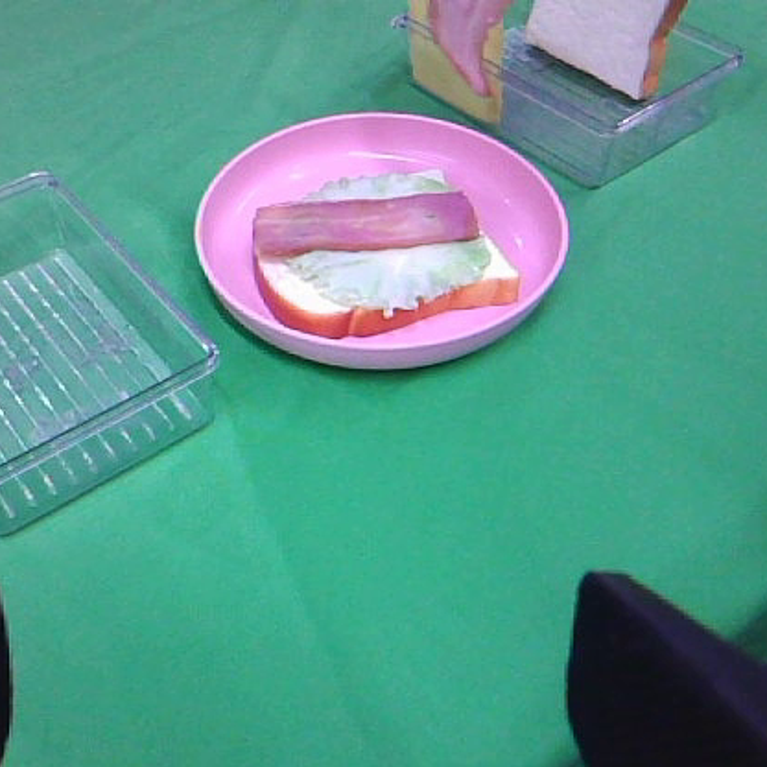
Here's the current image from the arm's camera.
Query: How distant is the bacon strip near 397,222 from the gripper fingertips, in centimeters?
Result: Close to 41.9 centimeters.
